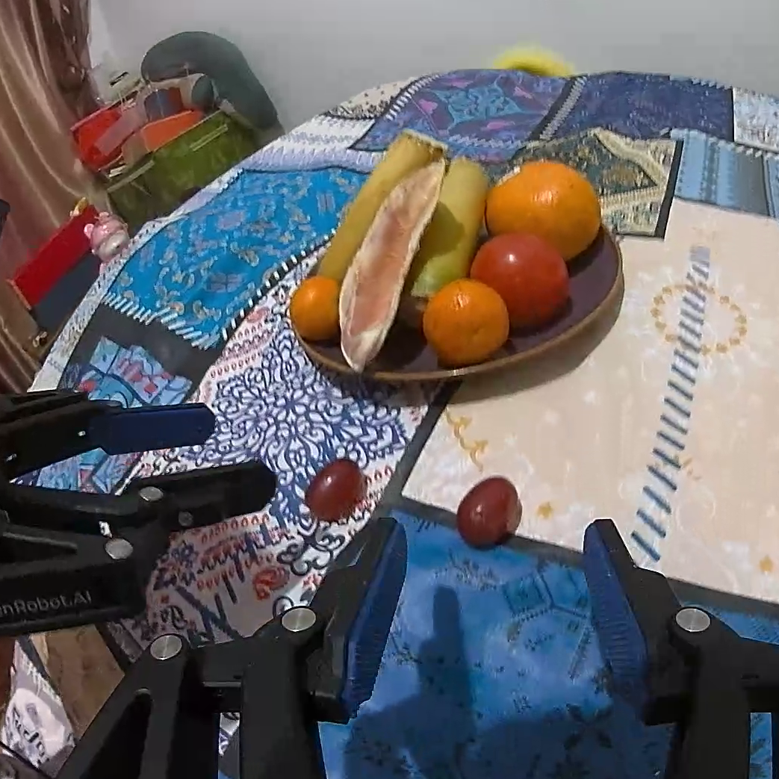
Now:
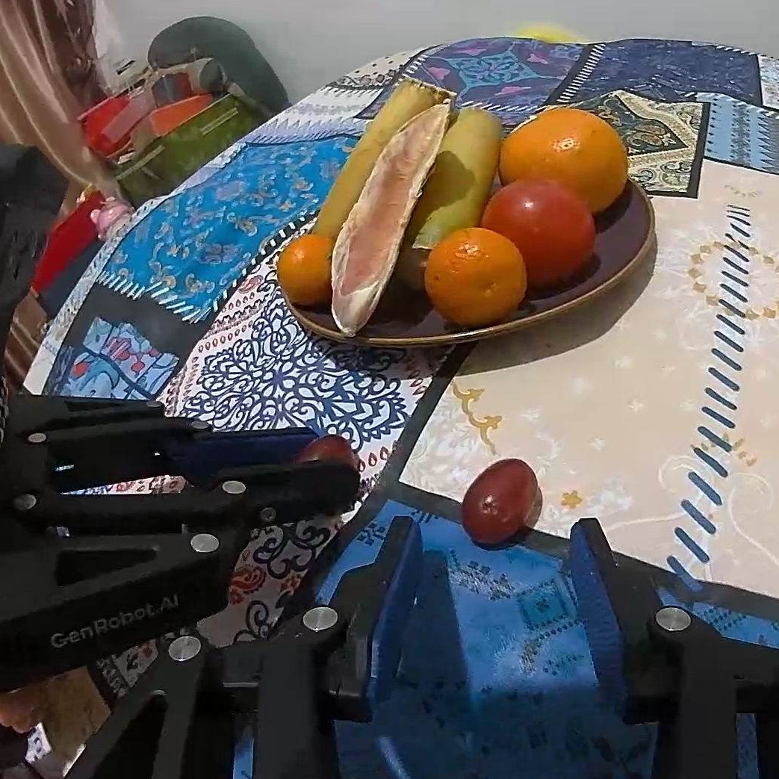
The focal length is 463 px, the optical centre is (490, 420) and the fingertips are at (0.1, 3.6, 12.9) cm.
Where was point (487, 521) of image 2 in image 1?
[477, 527]
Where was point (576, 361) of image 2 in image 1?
[550, 394]
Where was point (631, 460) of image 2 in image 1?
[595, 477]
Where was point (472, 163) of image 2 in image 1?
[462, 216]
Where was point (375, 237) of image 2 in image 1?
[378, 285]
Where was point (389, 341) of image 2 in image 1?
[392, 376]
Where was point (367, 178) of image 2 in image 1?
[369, 227]
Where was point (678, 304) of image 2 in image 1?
[640, 342]
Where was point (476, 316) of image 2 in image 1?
[465, 356]
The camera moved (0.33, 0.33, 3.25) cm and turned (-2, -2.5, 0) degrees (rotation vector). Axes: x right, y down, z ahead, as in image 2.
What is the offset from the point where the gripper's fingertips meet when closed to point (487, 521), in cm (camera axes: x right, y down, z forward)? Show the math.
Same point in image 1: (477, 527)
Lens distortion: small
Corrected for the turn = (477, 527) rotated by (2, 2.5, 0) degrees = (497, 510)
Shift in y = 510 - 521 = -11 px
Pixels from centre = 510 - 420 = 90 px
Depth = (focal length * move down - pixels from centre * move ahead) / shift = (463 * 0.33 - 90 * 3.25) / (-11) = (152.79 - 292.5) / (-11) = -139.71 / (-11) = 12.7 cm
Right of the camera = (x - centre x) * depth / focal length = (487 - 490) * 12.7 / 463 = -0.1 cm
Down from the camera = (y - centre y) * depth / focal length = (521 - 420) * 12.7 / 463 = 2.8 cm
From the fingertips = (right, down, depth) - fingertips = (-0.1, 2.8, 12.7) - (0.1, 3.6, 12.9) = (-0.2, -0.8, -0.2) cm
Between the fingers? yes
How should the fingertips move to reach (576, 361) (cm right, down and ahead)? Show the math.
Same point in image 1: (550, 394)
Lens distortion: small
Corrected for the turn = (550, 394) rotated by (2, 2.5, 0) degrees = (571, 378)
Shift in y = 378 - 361 = 17 px
Pixels from centre = 378 - 420 = -42 px
Depth = (focal length * move down - pixels from centre * move ahead) / shift = (463 * 0.33 - (-42) * 3.25) / 17 = (152.79 - (-136.5)) / 17 = 289.29 / 17 = 17.0 cm
Right of the camera = (x - centre x) * depth / focal length = (576 - 490) * 17.0 / 463 = 3.2 cm
Down from the camera = (y - centre y) * depth / focal length = (361 - 420) * 17.0 / 463 = -2.2 cm
From the fingertips = (right, down, depth) - fingertips = (3.2, -2.2, 17.0) - (0.1, 3.6, 12.9) = (3.1, -5.8, 4.1) cm
Between the fingers? no
